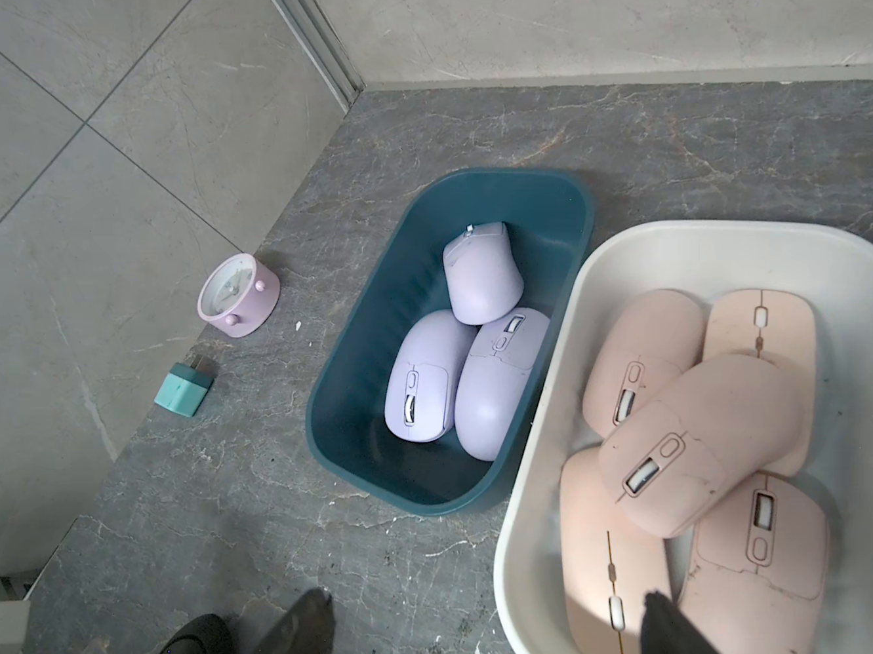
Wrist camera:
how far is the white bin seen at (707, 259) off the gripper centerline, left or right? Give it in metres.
right: 0.132
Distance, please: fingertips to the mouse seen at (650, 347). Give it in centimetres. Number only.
21.0
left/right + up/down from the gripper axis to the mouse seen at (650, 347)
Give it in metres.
right: 0.097 / down: 0.027
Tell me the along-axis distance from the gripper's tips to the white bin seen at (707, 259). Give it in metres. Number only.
0.206
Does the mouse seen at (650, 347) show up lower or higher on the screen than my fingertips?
higher
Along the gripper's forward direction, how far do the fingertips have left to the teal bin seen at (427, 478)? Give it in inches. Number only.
7.6
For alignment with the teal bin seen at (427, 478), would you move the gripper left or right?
left
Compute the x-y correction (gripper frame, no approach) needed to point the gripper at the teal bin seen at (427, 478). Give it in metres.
left: 0.048 / down: 0.132
